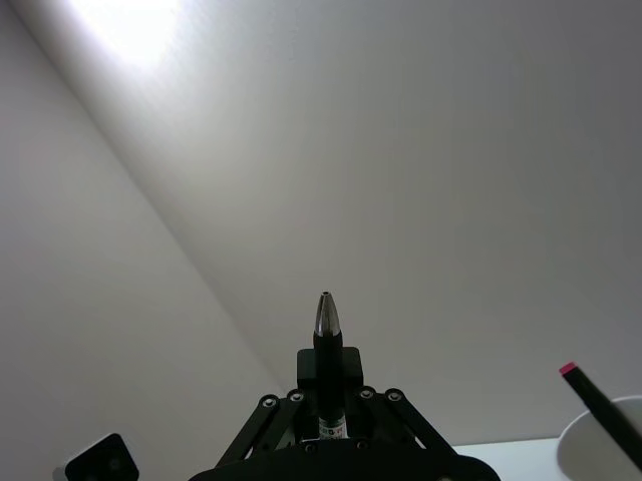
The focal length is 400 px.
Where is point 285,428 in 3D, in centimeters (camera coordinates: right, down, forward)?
(-1.1, 6.3, 13.2)

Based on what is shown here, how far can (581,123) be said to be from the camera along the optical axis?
0.34m

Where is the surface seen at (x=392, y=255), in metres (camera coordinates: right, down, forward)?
(0.105, 0.020, 0.558)

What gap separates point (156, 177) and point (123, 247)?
0.18m

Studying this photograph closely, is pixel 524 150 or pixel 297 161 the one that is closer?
pixel 524 150

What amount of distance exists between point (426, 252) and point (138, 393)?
2.049ft

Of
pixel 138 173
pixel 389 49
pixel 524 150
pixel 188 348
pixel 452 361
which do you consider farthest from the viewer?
pixel 138 173

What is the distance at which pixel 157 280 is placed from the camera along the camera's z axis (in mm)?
879

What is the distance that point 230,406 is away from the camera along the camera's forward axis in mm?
857

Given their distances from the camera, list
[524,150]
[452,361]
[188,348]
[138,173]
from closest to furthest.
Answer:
[524,150] < [452,361] < [188,348] < [138,173]

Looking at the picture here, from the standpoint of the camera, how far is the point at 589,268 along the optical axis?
38.8cm

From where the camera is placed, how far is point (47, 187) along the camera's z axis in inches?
32.58

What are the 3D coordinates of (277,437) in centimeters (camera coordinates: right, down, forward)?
(-1.3, 6.4, 12.7)

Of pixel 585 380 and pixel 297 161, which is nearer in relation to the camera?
pixel 585 380

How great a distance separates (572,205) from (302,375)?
13.46 inches

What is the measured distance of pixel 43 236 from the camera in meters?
0.79

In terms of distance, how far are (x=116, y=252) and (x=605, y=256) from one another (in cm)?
85.9

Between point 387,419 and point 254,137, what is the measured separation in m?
0.55

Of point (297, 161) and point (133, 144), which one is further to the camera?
point (133, 144)

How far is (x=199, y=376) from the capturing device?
84.6 centimetres

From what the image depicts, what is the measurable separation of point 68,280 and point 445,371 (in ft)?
2.37

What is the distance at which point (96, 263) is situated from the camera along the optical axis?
2.698 ft

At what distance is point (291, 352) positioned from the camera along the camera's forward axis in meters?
0.89
